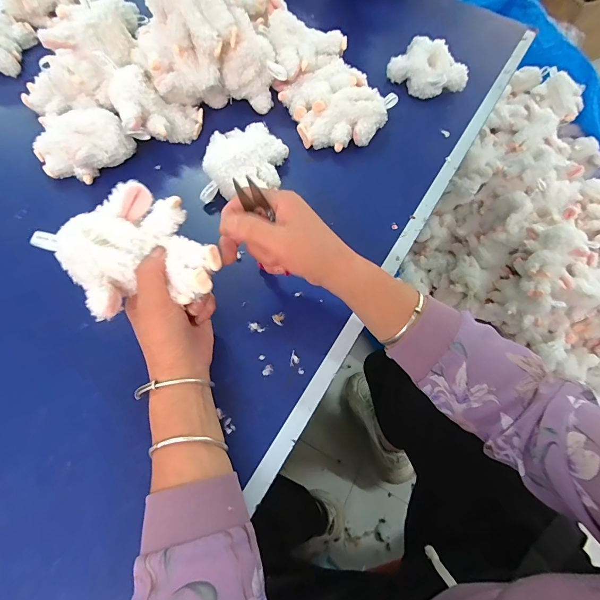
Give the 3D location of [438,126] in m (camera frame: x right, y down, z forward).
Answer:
(0.216, -0.271, 0.530)

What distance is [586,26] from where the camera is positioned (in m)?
1.237

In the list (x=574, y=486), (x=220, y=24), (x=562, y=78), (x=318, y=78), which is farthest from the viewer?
(x=562, y=78)

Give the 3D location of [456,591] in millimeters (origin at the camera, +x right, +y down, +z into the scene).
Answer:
(161, 298, 349)

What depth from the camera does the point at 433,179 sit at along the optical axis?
0.484 metres

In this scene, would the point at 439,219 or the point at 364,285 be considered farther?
the point at 439,219

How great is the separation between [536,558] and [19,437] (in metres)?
0.547

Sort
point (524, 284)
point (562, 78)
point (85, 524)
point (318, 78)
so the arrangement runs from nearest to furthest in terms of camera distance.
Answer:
point (85, 524)
point (318, 78)
point (524, 284)
point (562, 78)

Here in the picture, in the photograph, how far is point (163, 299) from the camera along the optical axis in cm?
28.9

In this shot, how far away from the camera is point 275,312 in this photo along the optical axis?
0.392 meters

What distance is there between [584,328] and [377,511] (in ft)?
2.255

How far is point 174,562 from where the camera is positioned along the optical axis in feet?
0.784

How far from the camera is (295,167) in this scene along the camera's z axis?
1.571 feet

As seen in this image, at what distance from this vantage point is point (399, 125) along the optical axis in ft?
1.680

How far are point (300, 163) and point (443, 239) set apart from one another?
60.8cm

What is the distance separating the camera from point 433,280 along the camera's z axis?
0.935 m

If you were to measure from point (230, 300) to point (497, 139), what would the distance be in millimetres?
847

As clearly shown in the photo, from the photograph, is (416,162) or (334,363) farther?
(416,162)

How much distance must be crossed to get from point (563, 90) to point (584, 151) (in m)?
0.171

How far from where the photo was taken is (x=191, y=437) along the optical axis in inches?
11.27

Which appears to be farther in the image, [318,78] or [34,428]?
[318,78]

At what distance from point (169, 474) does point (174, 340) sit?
0.107 meters

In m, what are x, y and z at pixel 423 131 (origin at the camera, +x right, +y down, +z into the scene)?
(0.191, -0.258, 0.523)
